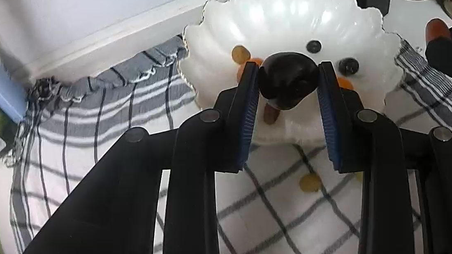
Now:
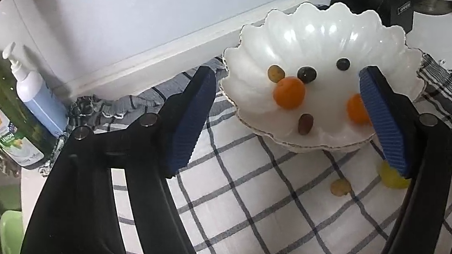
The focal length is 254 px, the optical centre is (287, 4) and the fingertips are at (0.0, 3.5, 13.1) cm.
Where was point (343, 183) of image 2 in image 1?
[313, 178]
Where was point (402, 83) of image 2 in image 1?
[378, 70]
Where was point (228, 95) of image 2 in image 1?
[187, 78]
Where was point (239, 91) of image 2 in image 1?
[199, 74]
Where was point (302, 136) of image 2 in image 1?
[267, 125]
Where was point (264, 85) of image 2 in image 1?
[227, 67]
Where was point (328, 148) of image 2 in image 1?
[296, 140]
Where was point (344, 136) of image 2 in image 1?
[315, 127]
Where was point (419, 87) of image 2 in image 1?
[397, 75]
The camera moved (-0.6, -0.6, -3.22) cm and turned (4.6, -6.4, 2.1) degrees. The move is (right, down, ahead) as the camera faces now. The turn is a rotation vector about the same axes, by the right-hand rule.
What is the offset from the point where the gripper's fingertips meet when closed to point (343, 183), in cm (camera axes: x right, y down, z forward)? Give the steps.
Match in image 1: (313, 178)
Lens distortion: too large to triangulate
Depth by eye ≈ 22.5 cm
Right of the camera ≈ 6.2 cm
Down from the camera ≈ 19.8 cm
Offset = (right, down, depth) - fingertips = (6.2, 19.8, 22.5) - (0.0, 3.5, 13.1) = (6.2, 16.3, 9.4) cm
Between the fingers? no
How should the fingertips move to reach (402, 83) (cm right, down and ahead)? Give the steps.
Match in image 1: (378, 70)
Lens distortion: too large to triangulate
Depth by eye ≈ 31.8 cm
Right of the camera ≈ 16.1 cm
Down from the camera ≈ 11.0 cm
Offset = (right, down, depth) - fingertips = (16.1, 11.0, 31.8) - (0.0, 3.5, 13.1) = (16.1, 7.5, 18.7) cm
Between the fingers? no
